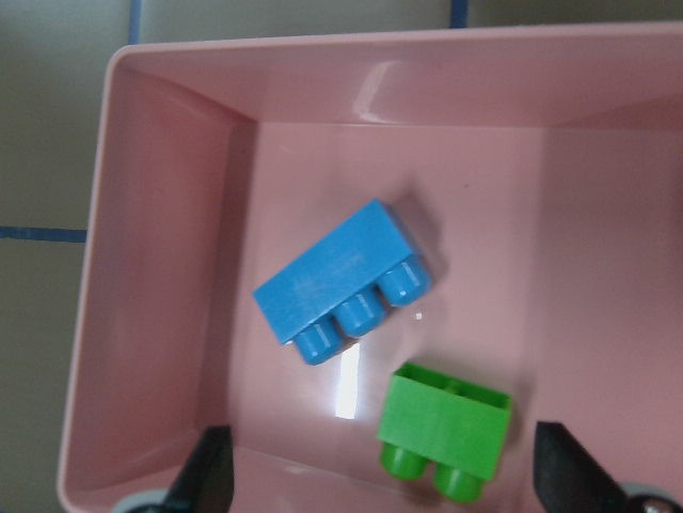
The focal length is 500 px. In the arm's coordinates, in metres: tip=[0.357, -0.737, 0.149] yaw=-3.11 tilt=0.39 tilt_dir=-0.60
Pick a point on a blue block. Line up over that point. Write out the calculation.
Blue block: at (366, 257)
Going straight down, the gripper lands at: (433, 385)
Gap right in the image: about -0.033 m
Gap up in the image: about 0.070 m
Image right, in the arm's axes = (cos(yaw), sin(yaw)) = (cos(-3.11), sin(-3.11)) = (-1.000, -0.032)
Image up, in the arm's axes = (-sin(yaw), cos(yaw)) = (0.032, -1.000)
Move = gap right * image right + gap up * image up = -0.033 * (-1.000, -0.032) + 0.070 * (0.032, -1.000) = (0.035, -0.069) m
Goal = tip + move = (0.357, -0.737) + (0.035, -0.069) = (0.392, -0.806) m
Length of the move = sqrt(0.035^2 + (-0.069)^2) = 0.077 m
Lined up already (within 0.02 m)? 0.077 >= 0.02, so no
